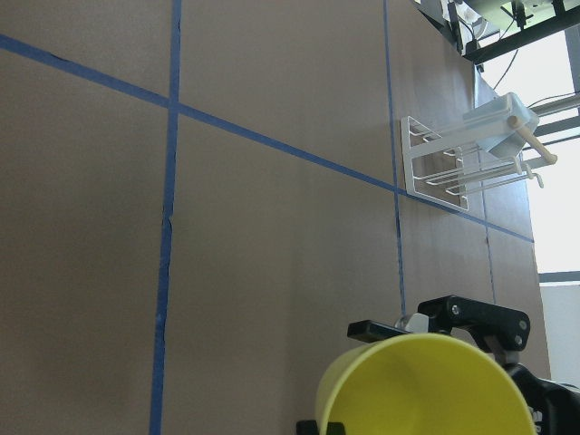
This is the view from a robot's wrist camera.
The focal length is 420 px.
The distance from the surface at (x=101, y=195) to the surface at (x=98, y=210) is 12 mm.
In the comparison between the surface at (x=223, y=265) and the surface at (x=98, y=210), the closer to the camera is the surface at (x=98, y=210).
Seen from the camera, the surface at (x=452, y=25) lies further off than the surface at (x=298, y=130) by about 651 mm.
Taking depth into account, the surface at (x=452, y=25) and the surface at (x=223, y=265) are 1082 mm apart.
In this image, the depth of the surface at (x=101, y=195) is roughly 317 mm.
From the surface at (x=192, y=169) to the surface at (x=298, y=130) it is 168 mm.
